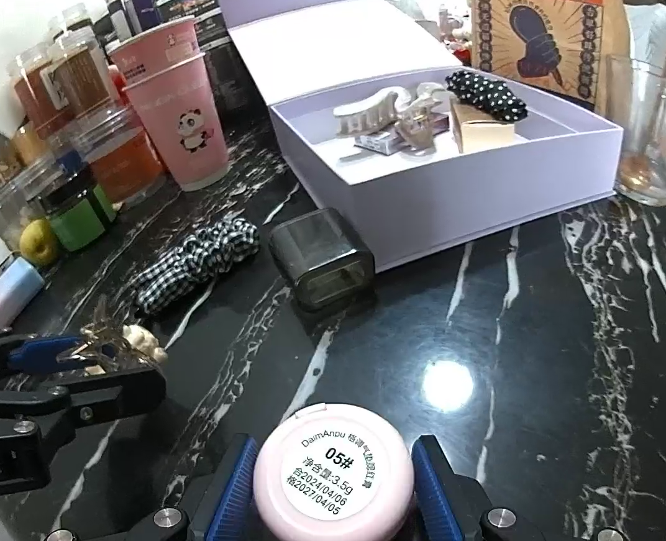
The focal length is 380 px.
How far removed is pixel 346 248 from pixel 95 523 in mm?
187

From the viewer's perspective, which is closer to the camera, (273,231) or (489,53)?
(273,231)

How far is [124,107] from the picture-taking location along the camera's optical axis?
1.177 ft

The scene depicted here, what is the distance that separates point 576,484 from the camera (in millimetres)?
107

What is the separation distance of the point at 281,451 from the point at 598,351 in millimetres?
153

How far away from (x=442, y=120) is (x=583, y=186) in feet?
0.534

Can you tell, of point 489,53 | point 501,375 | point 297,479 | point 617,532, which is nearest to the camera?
point 617,532

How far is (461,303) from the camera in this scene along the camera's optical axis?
0.190m

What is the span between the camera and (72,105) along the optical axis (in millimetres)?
338

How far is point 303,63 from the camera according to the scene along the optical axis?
14.92 inches

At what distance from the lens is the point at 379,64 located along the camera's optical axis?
0.372 m

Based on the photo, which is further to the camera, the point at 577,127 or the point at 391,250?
the point at 577,127

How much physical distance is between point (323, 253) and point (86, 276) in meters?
0.260

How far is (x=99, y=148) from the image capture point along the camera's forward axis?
0.348 meters

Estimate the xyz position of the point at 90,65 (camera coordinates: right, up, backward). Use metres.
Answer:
(-0.264, 0.244, -0.320)

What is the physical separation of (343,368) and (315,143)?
0.278 m

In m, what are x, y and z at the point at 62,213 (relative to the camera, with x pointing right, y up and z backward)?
(-0.276, 0.072, -0.322)

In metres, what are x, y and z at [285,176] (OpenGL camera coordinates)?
(-0.044, 0.089, -0.348)

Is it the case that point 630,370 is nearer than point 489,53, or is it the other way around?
point 630,370

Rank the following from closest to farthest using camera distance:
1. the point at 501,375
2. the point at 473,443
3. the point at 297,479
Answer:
the point at 297,479, the point at 473,443, the point at 501,375

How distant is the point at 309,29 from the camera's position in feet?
1.367

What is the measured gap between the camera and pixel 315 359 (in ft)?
0.596

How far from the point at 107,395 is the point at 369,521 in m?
0.100
